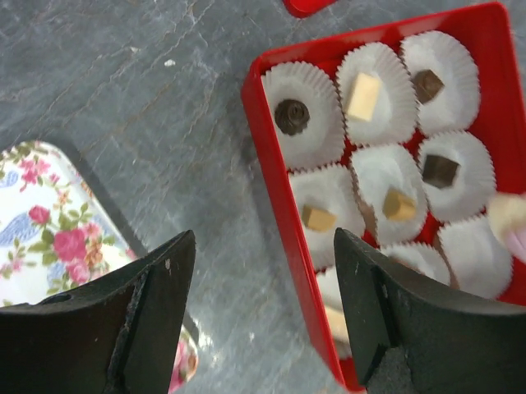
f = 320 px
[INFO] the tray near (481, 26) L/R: Right.
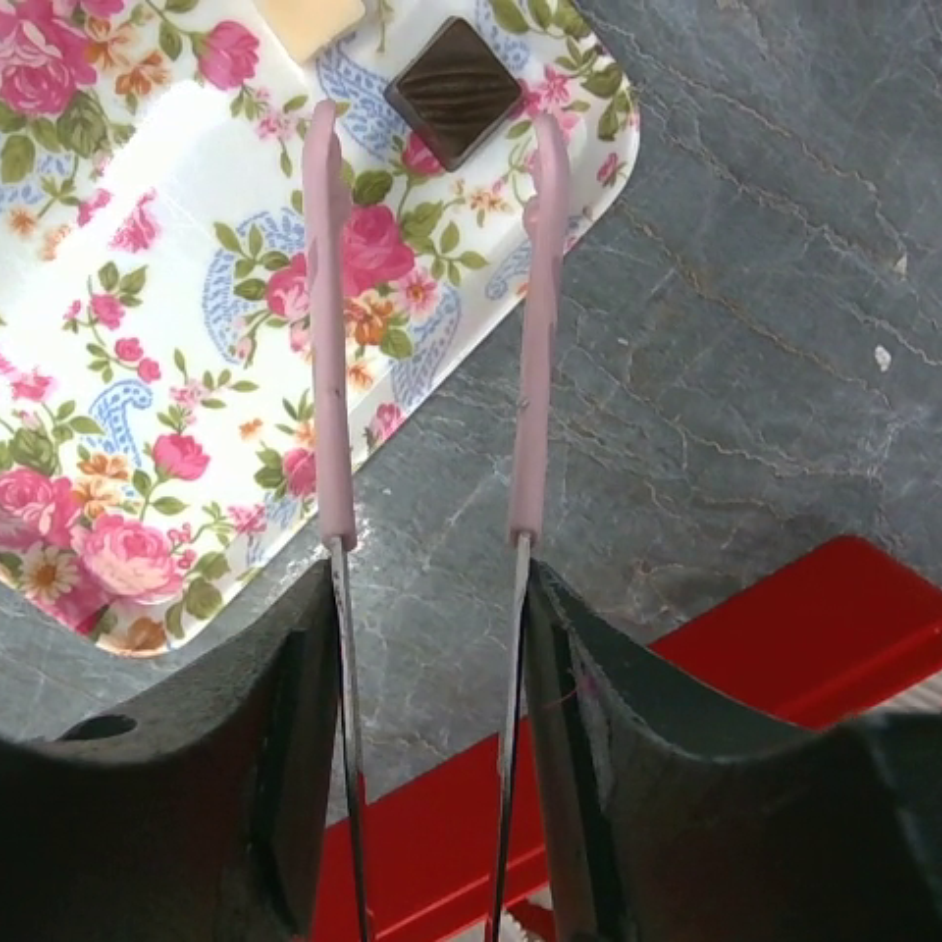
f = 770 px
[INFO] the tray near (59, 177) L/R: Left.
